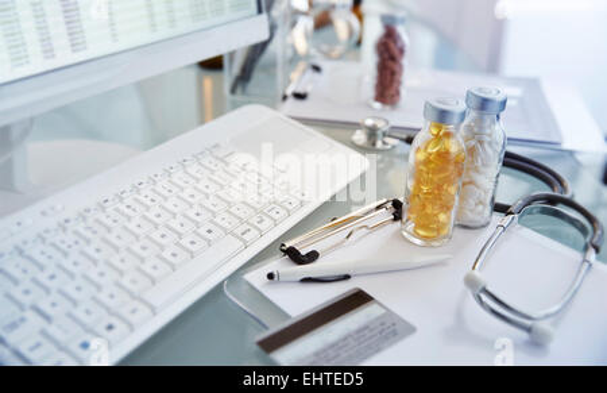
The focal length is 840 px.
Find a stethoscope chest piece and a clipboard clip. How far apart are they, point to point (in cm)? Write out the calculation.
Stethoscope chest piece: pixel (374, 135), depth ≈ 80.8 cm
Clipboard clip: pixel (340, 227), depth ≈ 64.9 cm
Gap across the image ≈ 9.1 cm
Depth gap = 80.8 − 64.9 = 15.9 cm
Total distance = √(gap across the image² + depth gap²) = √(9.1² + 15.9²) = 18.3 cm
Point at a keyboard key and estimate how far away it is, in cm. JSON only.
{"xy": [192, 273], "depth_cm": 56.9}
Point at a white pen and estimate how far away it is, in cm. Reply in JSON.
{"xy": [350, 269], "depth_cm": 59.7}
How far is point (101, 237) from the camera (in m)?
0.578
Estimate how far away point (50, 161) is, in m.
0.763
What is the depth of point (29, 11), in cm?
59.0
